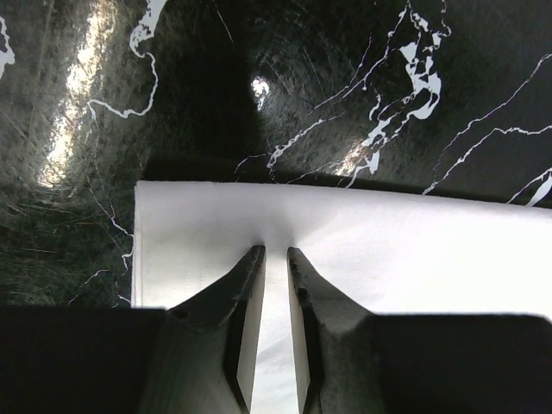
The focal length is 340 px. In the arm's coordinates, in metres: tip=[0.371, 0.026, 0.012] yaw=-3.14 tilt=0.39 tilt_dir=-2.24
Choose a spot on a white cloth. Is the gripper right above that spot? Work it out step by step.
White cloth: pixel (405, 254)
Going straight down, the gripper lands at: (271, 248)
Error right in the image: about 0.071 m
Error up in the image: about -0.015 m
Image right, in the arm's axes = (cos(yaw), sin(yaw)) = (cos(-3.14), sin(-3.14)) = (-1.000, -0.002)
Image up, in the arm's axes = (-sin(yaw), cos(yaw)) = (0.002, -1.000)
Move = error right * image right + error up * image up = 0.071 * (-1.000, -0.002) + (-0.015) * (0.002, -1.000) = (-0.071, 0.015) m
Target = tip + move = (0.371, 0.026) + (-0.071, 0.015) = (0.300, 0.041) m
Length of the move = sqrt((-0.071)^2 + 0.015^2) = 0.073 m
Lined up (within 0.02 m)? 0.073 >= 0.02, so no
